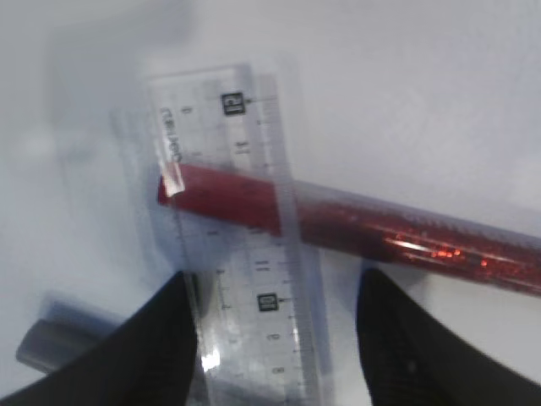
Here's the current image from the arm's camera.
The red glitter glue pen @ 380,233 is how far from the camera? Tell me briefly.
Looks like 10.5 cm.
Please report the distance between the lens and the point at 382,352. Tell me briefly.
9.7 cm.
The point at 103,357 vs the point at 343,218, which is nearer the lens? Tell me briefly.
Looks like the point at 103,357.
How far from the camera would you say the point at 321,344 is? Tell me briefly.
Around 12.0 cm.
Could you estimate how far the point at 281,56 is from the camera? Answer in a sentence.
I'd say 10.0 cm.
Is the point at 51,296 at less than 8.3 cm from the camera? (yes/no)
No.
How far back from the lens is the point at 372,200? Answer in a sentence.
I'd estimate 10.7 cm.
